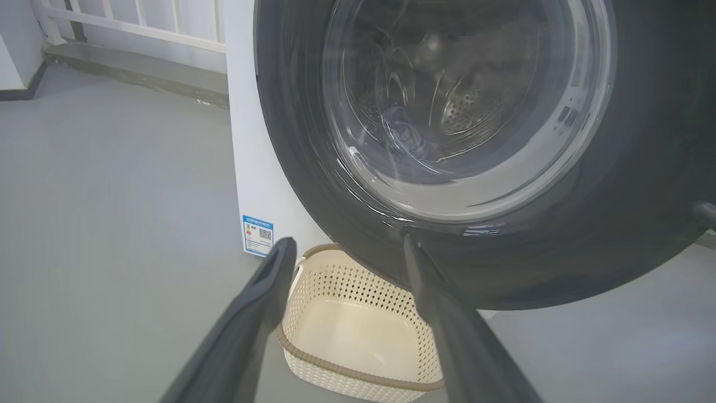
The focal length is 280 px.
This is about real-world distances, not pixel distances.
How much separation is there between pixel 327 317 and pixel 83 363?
0.357 meters

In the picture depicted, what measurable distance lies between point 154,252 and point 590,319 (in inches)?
39.92

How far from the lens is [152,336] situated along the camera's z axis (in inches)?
15.82

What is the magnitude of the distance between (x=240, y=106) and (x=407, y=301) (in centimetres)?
41.9

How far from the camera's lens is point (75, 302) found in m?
0.405

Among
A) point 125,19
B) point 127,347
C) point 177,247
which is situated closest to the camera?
point 127,347

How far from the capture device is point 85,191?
56.9 centimetres

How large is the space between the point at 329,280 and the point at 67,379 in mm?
385

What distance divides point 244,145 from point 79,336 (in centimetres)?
36.9

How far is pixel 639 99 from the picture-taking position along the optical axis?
0.841 feet

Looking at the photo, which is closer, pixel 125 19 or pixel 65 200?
pixel 65 200

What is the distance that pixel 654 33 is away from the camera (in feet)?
0.754

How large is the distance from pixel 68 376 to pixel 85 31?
1.279m

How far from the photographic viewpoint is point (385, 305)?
50.8 centimetres

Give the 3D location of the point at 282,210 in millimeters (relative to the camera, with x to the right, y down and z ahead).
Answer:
(-128, 29, 463)

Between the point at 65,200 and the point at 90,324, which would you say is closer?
the point at 90,324

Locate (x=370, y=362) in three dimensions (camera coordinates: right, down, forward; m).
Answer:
(0.018, 0.276, 0.442)

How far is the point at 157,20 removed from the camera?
914 mm

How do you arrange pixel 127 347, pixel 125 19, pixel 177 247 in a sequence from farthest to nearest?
1. pixel 125 19
2. pixel 177 247
3. pixel 127 347

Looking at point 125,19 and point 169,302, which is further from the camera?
point 125,19

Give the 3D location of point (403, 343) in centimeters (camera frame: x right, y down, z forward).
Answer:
(7.8, 26.0, 46.9)

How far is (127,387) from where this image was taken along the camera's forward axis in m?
0.347

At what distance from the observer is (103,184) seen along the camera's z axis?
1.963ft
